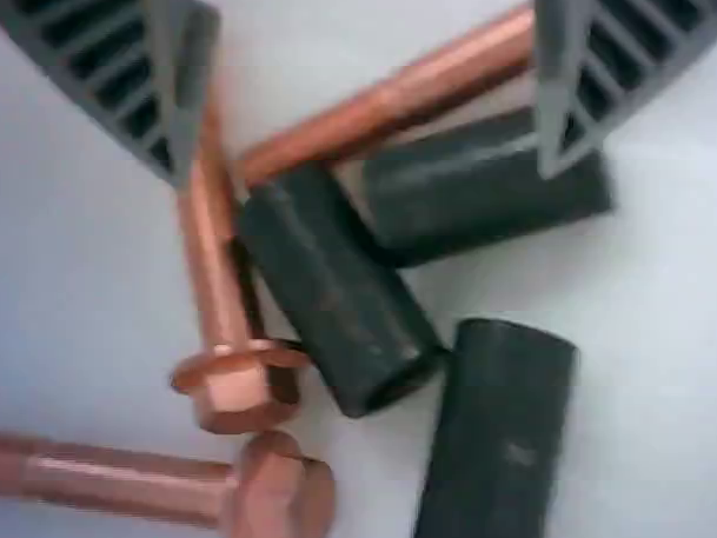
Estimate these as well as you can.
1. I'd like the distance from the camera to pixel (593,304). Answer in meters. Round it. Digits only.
0.19
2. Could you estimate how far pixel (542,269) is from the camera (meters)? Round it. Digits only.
0.18
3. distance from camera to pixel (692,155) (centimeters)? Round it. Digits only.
18
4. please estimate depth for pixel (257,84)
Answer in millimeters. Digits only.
154
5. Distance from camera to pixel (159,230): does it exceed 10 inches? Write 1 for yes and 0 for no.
0
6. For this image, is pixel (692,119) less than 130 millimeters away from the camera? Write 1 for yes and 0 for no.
0
